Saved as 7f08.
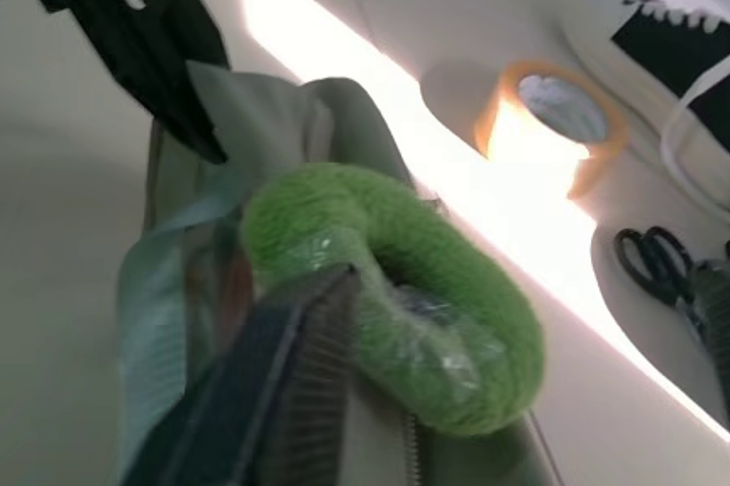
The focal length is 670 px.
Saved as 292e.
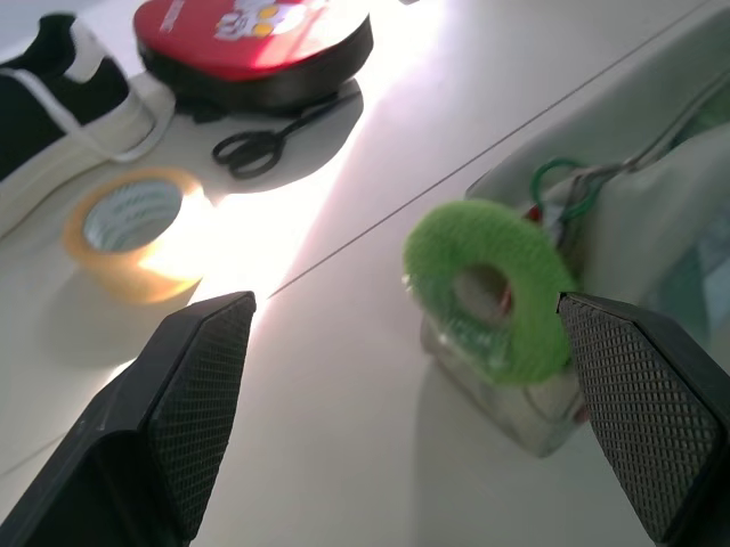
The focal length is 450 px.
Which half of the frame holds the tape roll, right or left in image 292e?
Left

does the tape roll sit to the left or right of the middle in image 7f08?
Right

